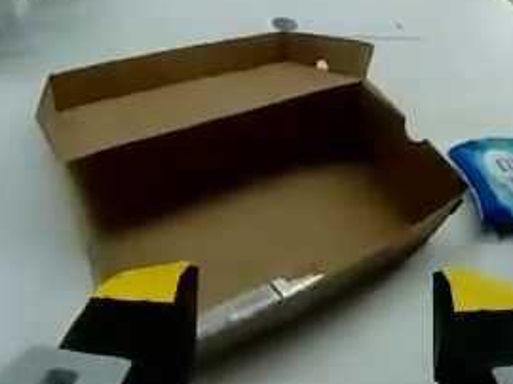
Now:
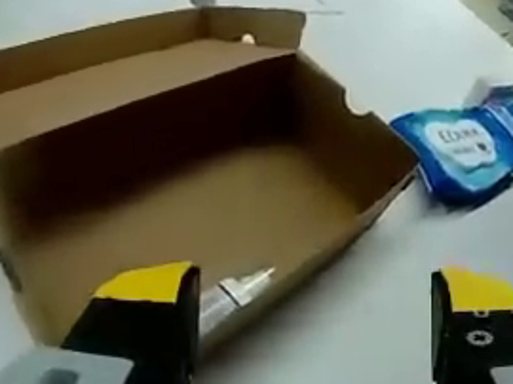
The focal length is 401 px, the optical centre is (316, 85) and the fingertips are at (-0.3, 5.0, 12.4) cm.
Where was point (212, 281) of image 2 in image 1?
[262, 280]
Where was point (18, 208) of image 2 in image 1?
[104, 208]
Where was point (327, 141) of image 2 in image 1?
[389, 164]
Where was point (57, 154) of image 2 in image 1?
[145, 161]
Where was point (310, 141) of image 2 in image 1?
[375, 163]
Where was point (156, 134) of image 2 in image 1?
[234, 148]
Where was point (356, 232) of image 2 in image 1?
[403, 249]
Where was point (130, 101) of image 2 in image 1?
[213, 118]
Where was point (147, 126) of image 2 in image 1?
[228, 140]
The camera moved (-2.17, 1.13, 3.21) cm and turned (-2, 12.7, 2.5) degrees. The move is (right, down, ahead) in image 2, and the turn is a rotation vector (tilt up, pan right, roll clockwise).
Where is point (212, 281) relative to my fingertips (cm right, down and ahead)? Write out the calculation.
In image 1: (262, 280)
Lens distortion: too large to triangulate
Depth ≈ 25.9 cm
Right of the camera ≈ -7.5 cm
Down from the camera ≈ 14.2 cm
From the fingertips = (right, down, depth) - fingertips = (-7.5, 14.2, 25.9) - (-0.3, 5.0, 12.4) = (-7.2, 9.2, 13.5) cm
Is that point where the fingertips would close? no
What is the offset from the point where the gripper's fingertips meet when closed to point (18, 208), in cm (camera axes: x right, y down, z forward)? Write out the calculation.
In image 1: (104, 208)
Lens distortion: too large to triangulate
Depth ≈ 21.3 cm
Right of the camera ≈ -20.8 cm
Down from the camera ≈ 8.6 cm
From the fingertips = (right, down, depth) - fingertips = (-20.8, 8.6, 21.3) - (-0.3, 5.0, 12.4) = (-20.5, 3.6, 8.9) cm
Is that point where the fingertips would close? no
